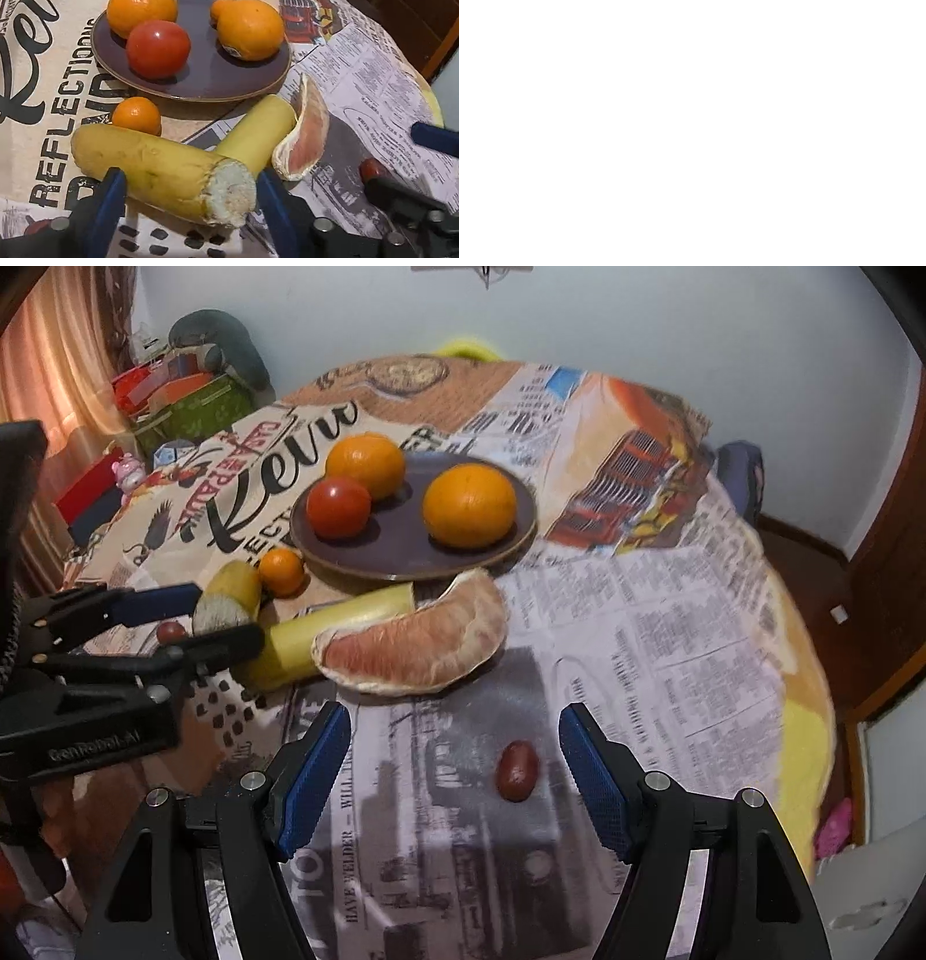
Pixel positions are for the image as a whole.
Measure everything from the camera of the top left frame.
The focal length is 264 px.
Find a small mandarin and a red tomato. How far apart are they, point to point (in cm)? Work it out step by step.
Small mandarin: at (137, 115), depth ≈ 17.0 cm
Red tomato: at (159, 48), depth ≈ 18.6 cm
Offset in the image plane ≈ 4.9 cm
Depth offset = 18.6 - 17.0 = 1.6 cm
Distance = √(offset in the image plane² + depth offset²) = √(4.9² + 1.6²) = 5.2 cm
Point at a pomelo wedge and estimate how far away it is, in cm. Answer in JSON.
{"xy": [306, 135], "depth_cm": 16.1}
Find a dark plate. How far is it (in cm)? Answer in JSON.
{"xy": [235, 82], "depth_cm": 21.9}
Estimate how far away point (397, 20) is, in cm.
150.6
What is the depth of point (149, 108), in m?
0.17
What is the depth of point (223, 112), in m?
0.21
